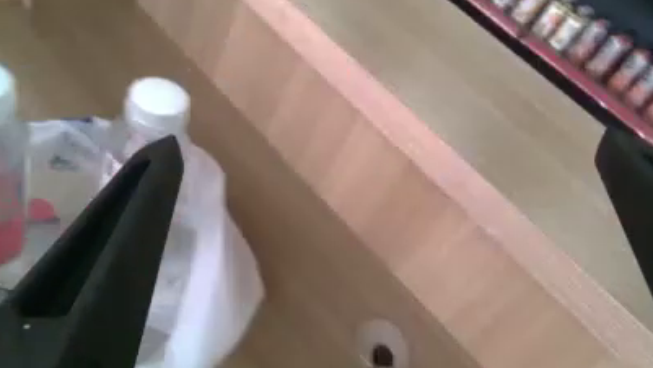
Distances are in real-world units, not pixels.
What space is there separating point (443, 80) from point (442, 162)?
66 millimetres

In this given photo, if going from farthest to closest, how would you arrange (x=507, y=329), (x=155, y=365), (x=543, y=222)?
(x=507, y=329) → (x=155, y=365) → (x=543, y=222)

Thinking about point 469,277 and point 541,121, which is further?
point 469,277

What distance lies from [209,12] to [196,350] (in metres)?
0.407

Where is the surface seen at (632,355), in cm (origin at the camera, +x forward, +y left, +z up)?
(22.4, -13.3, -7.5)

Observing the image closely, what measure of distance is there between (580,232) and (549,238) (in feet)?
0.081

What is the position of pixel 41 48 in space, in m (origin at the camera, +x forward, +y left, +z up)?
(0.588, 0.315, 0.151)

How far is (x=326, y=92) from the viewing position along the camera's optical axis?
0.526 metres

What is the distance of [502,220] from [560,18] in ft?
5.554

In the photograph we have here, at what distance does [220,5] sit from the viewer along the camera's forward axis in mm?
598

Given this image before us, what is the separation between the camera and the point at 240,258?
0.447 m

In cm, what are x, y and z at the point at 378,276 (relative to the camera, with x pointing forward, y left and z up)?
(53.5, -5.2, -9.3)

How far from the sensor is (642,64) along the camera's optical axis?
1.561 metres

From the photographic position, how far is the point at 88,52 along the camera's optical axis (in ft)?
1.998

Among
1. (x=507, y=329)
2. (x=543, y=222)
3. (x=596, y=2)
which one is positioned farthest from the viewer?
(x=596, y=2)

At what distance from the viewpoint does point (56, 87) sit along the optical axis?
0.556m

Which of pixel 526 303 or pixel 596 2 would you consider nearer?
pixel 526 303

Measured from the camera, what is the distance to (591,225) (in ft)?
0.847

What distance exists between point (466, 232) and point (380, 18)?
21.1 centimetres

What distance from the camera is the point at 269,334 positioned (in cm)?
45.2

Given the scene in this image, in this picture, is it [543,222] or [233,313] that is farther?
[233,313]

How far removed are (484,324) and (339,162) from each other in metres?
0.209

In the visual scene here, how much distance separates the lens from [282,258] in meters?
0.512
